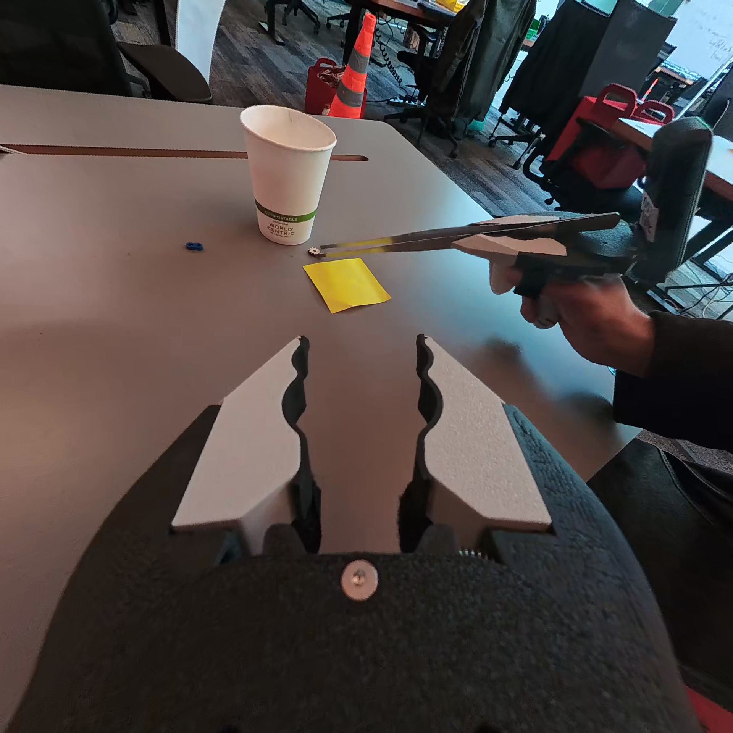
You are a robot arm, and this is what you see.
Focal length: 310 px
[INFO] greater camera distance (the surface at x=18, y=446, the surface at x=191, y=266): the surface at x=191, y=266
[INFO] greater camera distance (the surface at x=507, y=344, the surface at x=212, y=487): the surface at x=507, y=344
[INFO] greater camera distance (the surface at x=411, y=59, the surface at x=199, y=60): the surface at x=411, y=59
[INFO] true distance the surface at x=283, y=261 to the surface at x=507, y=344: 0.28 meters
